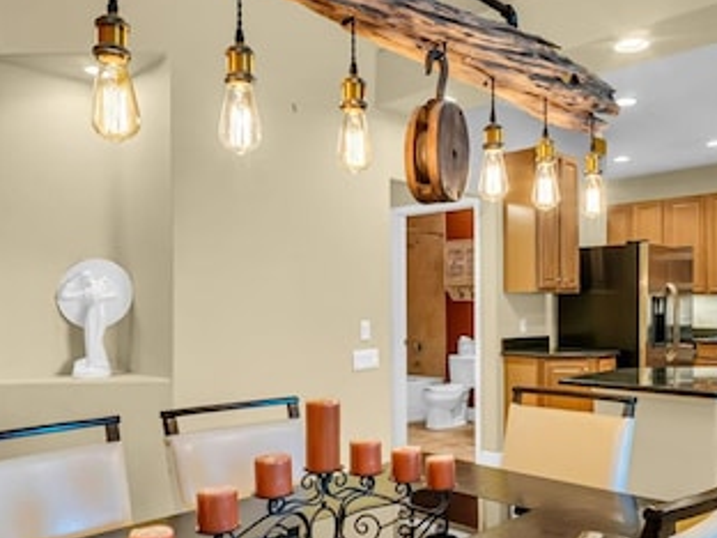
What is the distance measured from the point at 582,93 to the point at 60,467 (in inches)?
70.9

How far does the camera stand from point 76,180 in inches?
130

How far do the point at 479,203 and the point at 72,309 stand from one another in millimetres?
3129

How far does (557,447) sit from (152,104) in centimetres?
228

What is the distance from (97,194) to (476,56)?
7.26 feet

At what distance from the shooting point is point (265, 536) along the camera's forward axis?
143 centimetres

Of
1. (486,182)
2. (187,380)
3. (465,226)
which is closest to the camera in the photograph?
(486,182)

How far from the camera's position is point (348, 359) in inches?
140

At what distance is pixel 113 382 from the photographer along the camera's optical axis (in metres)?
2.97

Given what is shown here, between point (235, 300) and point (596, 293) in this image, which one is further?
point (596, 293)

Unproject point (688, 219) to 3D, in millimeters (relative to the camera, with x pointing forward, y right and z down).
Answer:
(6569, 3325, -484)

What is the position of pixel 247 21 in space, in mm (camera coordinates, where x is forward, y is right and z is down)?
(3303, -519, -1164)

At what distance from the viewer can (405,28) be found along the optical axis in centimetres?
164

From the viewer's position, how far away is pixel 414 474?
1.66 metres

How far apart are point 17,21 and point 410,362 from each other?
5547 millimetres

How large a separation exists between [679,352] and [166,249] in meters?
4.51

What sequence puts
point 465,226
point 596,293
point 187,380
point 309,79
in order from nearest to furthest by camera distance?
point 187,380 → point 309,79 → point 596,293 → point 465,226

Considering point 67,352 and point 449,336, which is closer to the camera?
point 67,352

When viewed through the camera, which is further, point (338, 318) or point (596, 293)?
point (596, 293)

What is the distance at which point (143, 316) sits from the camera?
313 cm

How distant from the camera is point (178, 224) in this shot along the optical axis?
9.87 feet

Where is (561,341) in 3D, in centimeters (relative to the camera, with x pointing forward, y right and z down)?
(575, 180, 65)

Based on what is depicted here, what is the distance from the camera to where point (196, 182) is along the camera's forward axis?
10.1ft
